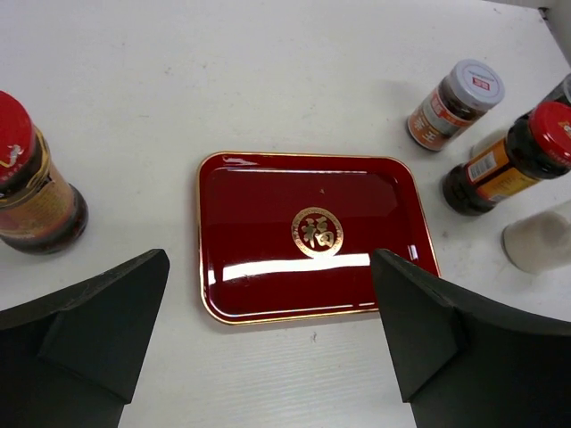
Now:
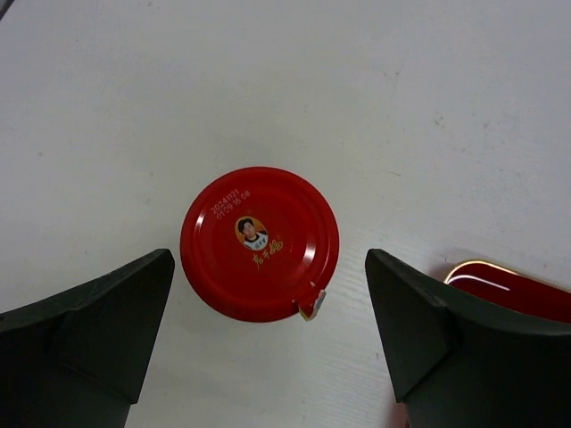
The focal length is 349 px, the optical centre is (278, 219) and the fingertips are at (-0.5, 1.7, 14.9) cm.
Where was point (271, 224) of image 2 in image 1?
out of view
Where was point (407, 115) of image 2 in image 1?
[140, 72]
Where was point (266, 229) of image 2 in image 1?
out of view
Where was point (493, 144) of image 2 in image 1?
[214, 77]
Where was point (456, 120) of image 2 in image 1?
[181, 67]
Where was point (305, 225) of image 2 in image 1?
out of view
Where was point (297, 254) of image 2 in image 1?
out of view
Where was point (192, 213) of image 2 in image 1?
out of view
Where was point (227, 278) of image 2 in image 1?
out of view
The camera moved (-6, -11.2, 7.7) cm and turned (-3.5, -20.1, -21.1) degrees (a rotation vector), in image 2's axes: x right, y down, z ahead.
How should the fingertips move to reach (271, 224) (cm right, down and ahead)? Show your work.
Same point in image 1: out of view, so can't triangulate
Depth ≈ 14.0 cm
Right of the camera = (x - centre x) * depth / focal length = (271 - 278) * 14.0 / 349 = -0.3 cm
Down from the camera = (y - centre y) * depth / focal length = (224 - 219) * 14.0 / 349 = 0.2 cm
From the fingertips = (right, down, depth) - fingertips = (-0.3, 0.2, 14.0) - (-0.5, 1.7, 14.9) = (0.2, -1.5, -0.9) cm
Would closing now pinch that exact spot? maybe
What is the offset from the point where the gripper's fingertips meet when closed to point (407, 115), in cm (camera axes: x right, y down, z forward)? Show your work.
Same point in image 1: (140, 72)
Lens distortion: small
Without the rotation = (140, 72) rotated by (3.5, 20.1, 21.1) degrees = (328, 36)
Shift in x = 328 - 407 = -79 px
Pixels from centre = 328 - 278 = 50 px
Depth = (focal length * move right - pixels from centre * move ahead) / shift = (349 * (-6) - 50 * 7.7) / (-79) = (-2094 - 385) / (-79) = -2479 / (-79) = 31.4 cm
Right of the camera = (x - centre x) * depth / focal length = (407 - 278) * 31.4 / 349 = 11.6 cm
Down from the camera = (y - centre y) * depth / focal length = (115 - 219) * 31.4 / 349 = -9.4 cm
From the fingertips = (right, down, depth) - fingertips = (11.6, -9.4, 31.4) - (-0.5, 1.7, 14.9) = (12.1, -11.1, 16.5) cm
Would closing now pinch that exact spot? no
